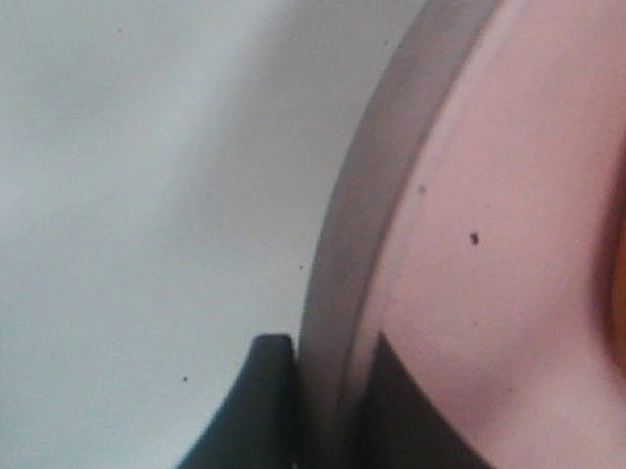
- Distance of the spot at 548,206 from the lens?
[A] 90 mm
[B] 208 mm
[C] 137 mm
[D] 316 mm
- [C] 137 mm
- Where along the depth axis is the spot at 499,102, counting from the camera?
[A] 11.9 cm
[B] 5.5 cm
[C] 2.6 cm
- [A] 11.9 cm
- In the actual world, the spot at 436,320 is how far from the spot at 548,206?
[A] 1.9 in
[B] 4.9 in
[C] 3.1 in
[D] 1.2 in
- [D] 1.2 in
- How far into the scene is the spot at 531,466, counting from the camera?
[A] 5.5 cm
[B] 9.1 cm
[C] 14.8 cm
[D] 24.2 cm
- [C] 14.8 cm
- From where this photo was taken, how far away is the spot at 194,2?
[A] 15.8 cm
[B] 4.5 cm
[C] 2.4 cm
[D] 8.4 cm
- [A] 15.8 cm
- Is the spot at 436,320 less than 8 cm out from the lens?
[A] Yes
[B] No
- [B] No
